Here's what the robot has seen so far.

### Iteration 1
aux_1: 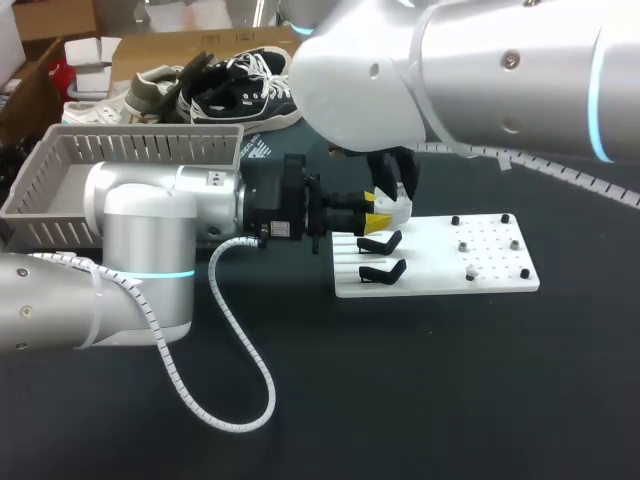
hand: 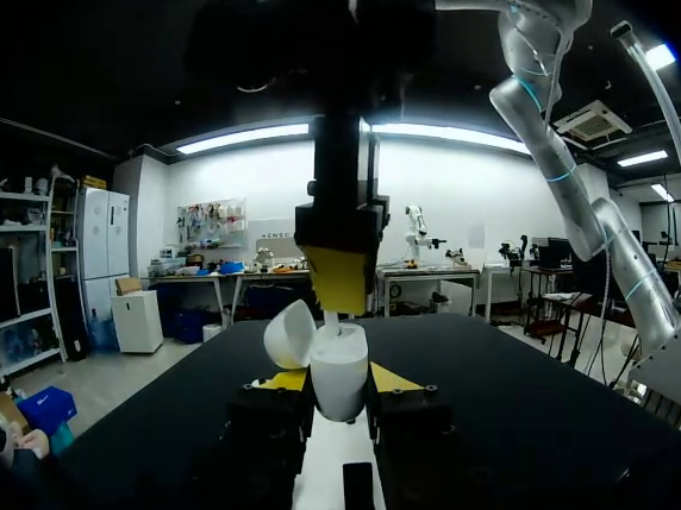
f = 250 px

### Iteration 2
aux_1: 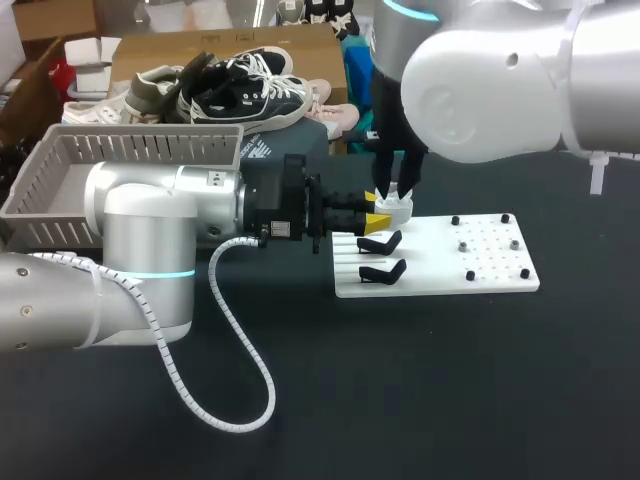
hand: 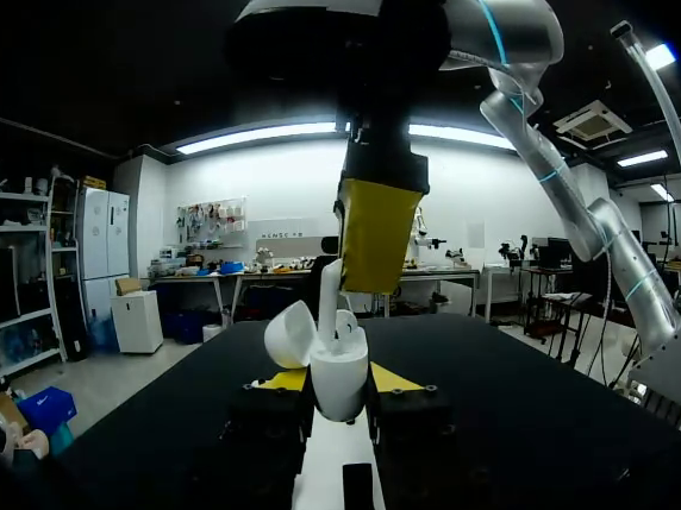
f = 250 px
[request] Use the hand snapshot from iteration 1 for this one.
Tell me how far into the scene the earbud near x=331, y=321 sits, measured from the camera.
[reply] 0.1 metres or so.
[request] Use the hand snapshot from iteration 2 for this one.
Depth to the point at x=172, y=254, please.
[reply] Depth: 3.0 metres.
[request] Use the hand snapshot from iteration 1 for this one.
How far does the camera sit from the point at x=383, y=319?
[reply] Roughly 0.7 metres.
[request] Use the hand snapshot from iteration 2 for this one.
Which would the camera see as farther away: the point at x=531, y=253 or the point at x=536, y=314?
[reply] The point at x=531, y=253, I'd say.
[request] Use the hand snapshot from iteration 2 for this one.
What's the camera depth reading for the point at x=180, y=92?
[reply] The point at x=180, y=92 sits about 2.4 metres away.
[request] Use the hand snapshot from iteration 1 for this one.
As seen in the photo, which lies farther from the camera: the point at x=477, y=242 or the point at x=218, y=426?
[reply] The point at x=477, y=242, it's more distant.
